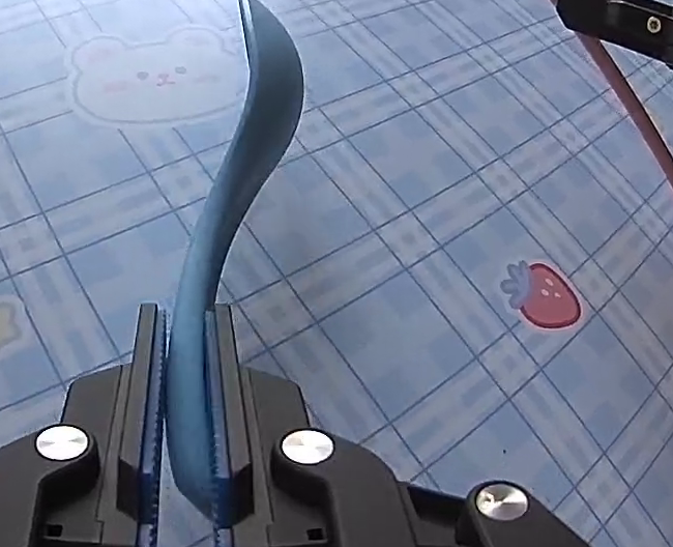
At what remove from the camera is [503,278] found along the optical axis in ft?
0.660

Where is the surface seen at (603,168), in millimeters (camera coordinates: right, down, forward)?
(112, -38, 245)

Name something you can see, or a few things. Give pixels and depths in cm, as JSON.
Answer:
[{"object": "blue spoon", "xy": [239, 183], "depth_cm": 13.2}, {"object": "table", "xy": [394, 90], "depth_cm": 23.5}]

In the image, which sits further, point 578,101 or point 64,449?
point 578,101

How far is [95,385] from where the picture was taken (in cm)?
9.4

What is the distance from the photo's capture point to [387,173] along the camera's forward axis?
0.691ft

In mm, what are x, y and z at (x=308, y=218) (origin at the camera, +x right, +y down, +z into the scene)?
(-9, -17, 192)

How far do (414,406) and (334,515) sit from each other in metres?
0.096

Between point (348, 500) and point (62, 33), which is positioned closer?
point (348, 500)

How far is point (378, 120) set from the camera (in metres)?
0.223

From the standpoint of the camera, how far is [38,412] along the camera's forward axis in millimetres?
139

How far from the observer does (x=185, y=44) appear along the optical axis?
21.8cm

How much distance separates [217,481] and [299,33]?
0.196 meters

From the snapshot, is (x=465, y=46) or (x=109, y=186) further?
(x=465, y=46)

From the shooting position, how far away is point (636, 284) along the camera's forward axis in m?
0.217

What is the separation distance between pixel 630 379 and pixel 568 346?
0.088ft

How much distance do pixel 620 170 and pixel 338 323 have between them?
0.150 meters

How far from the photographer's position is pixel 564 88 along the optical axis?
26.8 cm
